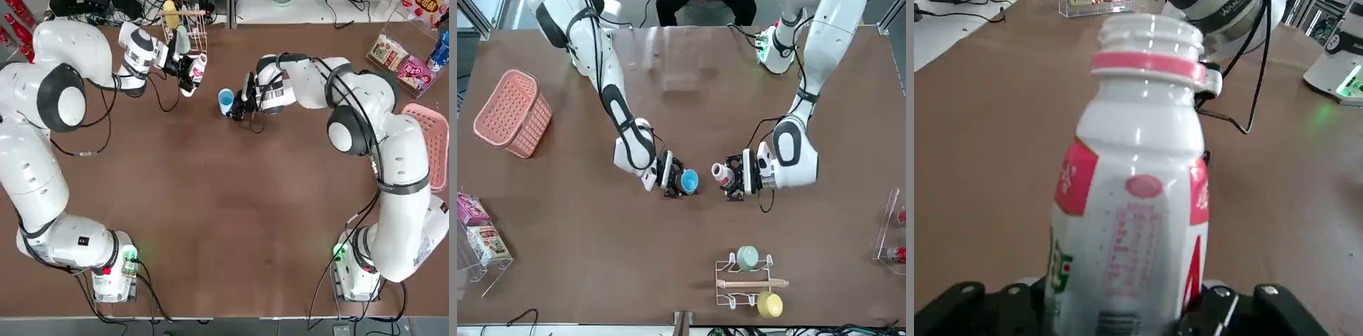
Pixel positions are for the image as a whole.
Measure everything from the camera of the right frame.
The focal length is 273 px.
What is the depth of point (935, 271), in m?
0.276
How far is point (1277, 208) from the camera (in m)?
0.411
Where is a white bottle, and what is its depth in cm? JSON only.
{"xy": [1132, 182], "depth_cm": 8.5}
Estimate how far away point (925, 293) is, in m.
0.260
